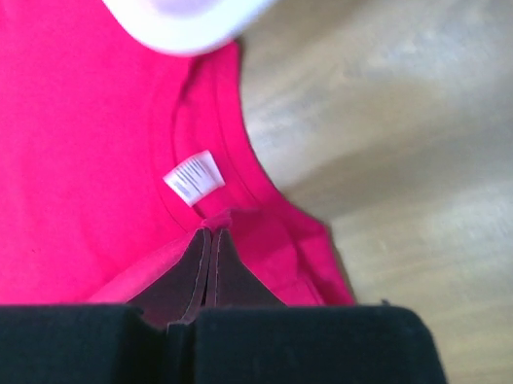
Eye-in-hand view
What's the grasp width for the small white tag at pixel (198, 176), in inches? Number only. 1.1
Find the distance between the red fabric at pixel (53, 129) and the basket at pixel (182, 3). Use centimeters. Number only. 20.7
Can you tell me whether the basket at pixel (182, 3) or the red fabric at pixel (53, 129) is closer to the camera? basket
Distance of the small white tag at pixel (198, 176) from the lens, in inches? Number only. 9.8
